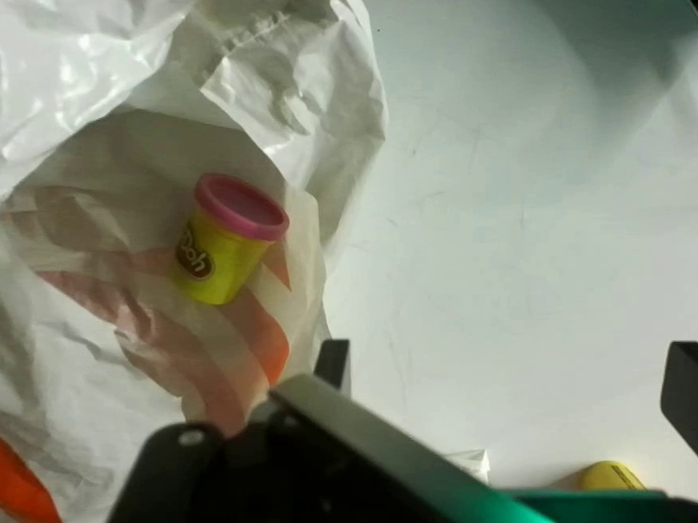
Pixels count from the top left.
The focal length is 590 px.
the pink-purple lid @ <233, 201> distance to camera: 320 mm
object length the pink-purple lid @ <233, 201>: 53 mm
